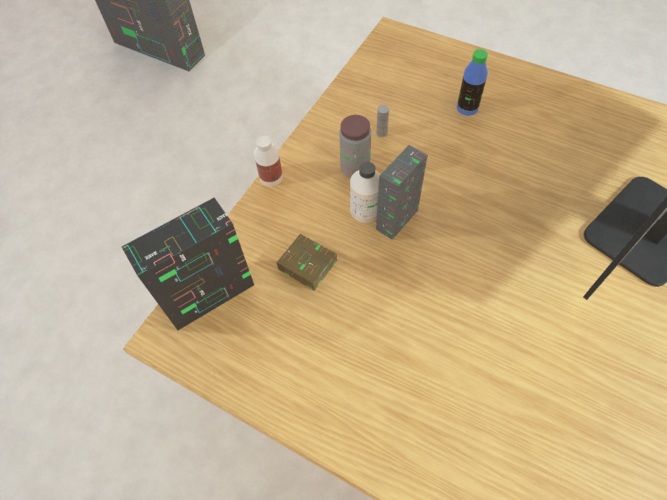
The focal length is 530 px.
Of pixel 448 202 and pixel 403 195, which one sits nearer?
pixel 403 195

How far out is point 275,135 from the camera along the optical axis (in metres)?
2.07

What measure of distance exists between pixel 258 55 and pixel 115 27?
24.48 inches

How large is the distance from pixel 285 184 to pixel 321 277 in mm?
249

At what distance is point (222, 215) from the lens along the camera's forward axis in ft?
2.77

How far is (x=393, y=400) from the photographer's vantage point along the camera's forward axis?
2.944 ft

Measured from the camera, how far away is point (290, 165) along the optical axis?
3.835ft

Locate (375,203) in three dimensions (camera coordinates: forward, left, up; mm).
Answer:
(1035, -82, 90)

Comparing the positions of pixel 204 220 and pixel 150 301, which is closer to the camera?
pixel 204 220

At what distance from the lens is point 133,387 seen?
1.57m

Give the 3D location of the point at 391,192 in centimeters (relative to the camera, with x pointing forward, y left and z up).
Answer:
(93.9, -10.2, 10.2)

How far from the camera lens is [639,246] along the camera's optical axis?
1023mm

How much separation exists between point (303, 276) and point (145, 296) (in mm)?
925

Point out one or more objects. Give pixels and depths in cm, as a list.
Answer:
- box (191, 263): 85.0 cm
- bottle (473, 83): 114.8 cm
- cylinder (382, 121): 116.0 cm

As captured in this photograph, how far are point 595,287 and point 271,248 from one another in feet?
1.91

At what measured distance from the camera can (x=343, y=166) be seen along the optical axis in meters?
1.12

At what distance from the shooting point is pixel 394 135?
1.20 m
